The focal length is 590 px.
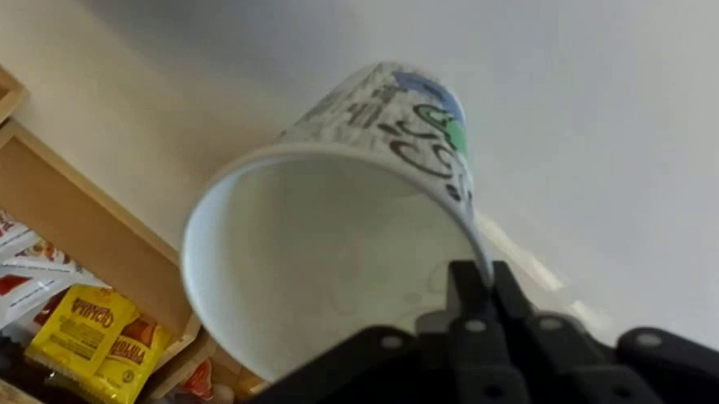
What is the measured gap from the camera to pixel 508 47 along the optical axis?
27.2cm

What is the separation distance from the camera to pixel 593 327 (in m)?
0.388

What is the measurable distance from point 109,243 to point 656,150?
315mm

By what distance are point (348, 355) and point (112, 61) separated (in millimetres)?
258

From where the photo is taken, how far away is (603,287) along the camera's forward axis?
0.362 metres

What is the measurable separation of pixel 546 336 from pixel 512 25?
0.590 feet

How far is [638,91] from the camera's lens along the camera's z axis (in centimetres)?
27.4

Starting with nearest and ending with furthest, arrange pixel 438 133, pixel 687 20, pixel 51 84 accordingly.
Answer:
pixel 438 133
pixel 687 20
pixel 51 84

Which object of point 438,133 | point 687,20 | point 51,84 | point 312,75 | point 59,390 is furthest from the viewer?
point 59,390

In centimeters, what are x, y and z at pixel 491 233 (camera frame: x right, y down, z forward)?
(7.8, 1.9, 34.9)

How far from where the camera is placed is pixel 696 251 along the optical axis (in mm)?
330

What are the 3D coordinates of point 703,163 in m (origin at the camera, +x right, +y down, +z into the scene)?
(0.170, -0.019, 0.293)

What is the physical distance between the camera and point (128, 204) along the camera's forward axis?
0.384m

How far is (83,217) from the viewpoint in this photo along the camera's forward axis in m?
0.364

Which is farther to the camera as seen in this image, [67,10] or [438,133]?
[67,10]

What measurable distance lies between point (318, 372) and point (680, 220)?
0.279 metres

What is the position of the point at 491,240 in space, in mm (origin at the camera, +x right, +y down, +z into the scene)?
(79, 23, 352)

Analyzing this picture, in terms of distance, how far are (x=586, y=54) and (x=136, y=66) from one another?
0.729 feet

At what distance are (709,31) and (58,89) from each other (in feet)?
1.058

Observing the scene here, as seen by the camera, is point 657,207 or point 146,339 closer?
point 657,207

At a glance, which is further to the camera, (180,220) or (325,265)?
(180,220)

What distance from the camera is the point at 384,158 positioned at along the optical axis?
14.5 cm

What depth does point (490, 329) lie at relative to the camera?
0.125 meters
